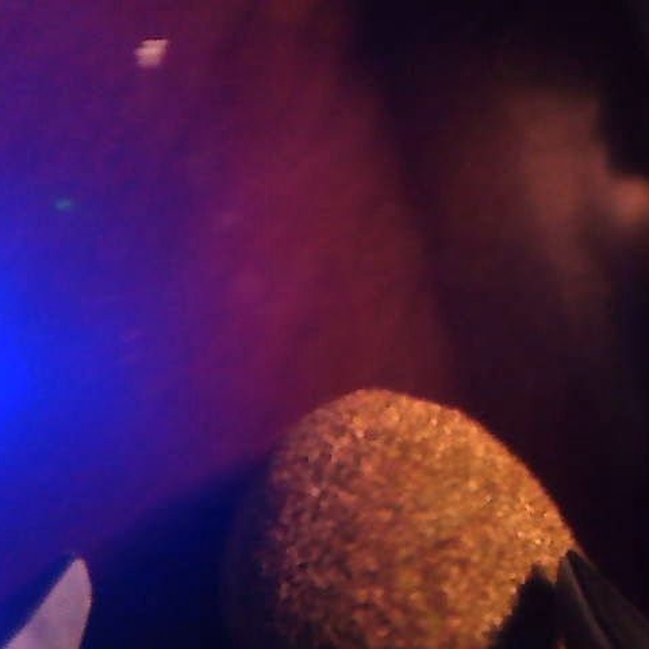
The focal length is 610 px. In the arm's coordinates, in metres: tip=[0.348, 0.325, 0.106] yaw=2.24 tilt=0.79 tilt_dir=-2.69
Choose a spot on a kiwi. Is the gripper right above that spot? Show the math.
Kiwi: pixel (400, 527)
Going straight down, the gripper lands at: (320, 557)
Gap right in the image ≈ 0.012 m
Gap up in the image ≈ 0.004 m
Image right, in the arm's axes = (cos(yaw), sin(yaw)) = (cos(2.24), sin(2.24)) = (-0.620, 0.784)
Image up, in the arm's axes = (-sin(yaw), cos(yaw)) = (-0.784, -0.620)
Move = gap right * image right + gap up * image up = 0.012 * (-0.620, 0.784) + 0.004 * (-0.784, -0.620) = (-0.011, 0.007) m
Target = tip + move = (0.348, 0.325) + (-0.011, 0.007) = (0.337, 0.332) m
Length of the move = sqrt((-0.011)^2 + 0.007^2) = 0.013 m
Lined up (within 0.02 m)? 0.013 < 0.02, so yes
